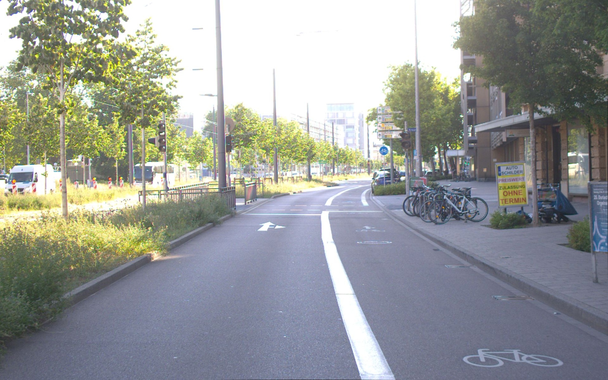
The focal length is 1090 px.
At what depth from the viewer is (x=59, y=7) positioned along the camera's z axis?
18398 millimetres

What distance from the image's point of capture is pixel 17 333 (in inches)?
357

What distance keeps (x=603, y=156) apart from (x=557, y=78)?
1120cm

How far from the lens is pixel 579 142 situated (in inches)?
1602

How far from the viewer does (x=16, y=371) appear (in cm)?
829

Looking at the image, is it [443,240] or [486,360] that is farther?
[443,240]

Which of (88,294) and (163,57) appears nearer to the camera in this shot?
(88,294)

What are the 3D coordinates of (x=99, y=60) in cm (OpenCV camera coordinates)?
(-358, -221, 1921)

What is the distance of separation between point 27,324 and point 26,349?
0.73 feet

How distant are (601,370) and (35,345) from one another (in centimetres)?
479

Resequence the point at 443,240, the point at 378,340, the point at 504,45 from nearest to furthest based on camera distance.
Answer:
the point at 378,340, the point at 443,240, the point at 504,45

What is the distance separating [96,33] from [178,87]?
10362 millimetres

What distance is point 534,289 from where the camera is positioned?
14.2m

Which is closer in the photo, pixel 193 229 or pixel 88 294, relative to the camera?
pixel 88 294

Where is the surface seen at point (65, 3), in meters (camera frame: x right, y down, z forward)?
(-4.29, -3.28, 19.66)

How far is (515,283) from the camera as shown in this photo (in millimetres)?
15487

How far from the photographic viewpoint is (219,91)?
42.7m

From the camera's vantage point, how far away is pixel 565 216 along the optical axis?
2711 centimetres

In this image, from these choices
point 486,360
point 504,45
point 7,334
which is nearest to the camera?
point 7,334

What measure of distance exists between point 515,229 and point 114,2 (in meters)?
11.0

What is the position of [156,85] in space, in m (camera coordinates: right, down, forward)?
(-3.90, -2.68, 29.06)

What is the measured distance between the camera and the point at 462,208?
30.6 m

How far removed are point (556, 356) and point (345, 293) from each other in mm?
5043
